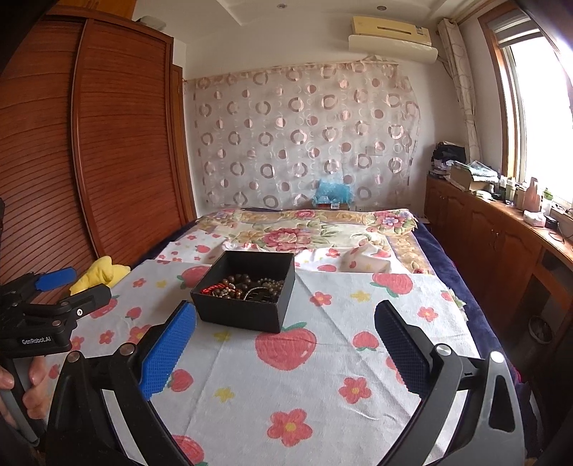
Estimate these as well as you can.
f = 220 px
### Pixel [407, 78] and pixel [211, 90]: which of them is farther from the lens?
pixel [211, 90]

### Can you tell if pixel [240, 282] is closer to the camera than pixel [153, 184]?
Yes.

### Find out if pixel [428, 254] is farther than 50 in from the camera
No.

### Is pixel [346, 260] or pixel [244, 209] the nearer one?
pixel [346, 260]

### How far from pixel [153, 184] is pixel [244, 209] in inches? Round it. Digits only.
28

